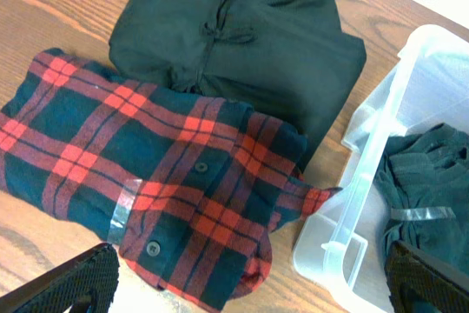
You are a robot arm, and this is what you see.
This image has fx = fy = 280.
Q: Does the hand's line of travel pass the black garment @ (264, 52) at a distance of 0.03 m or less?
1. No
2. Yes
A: 1.
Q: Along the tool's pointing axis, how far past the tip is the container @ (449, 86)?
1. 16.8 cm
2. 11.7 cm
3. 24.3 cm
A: 3.
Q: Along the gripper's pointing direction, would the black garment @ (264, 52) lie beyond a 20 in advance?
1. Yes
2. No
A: 2.
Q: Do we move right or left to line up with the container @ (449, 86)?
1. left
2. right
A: 2.
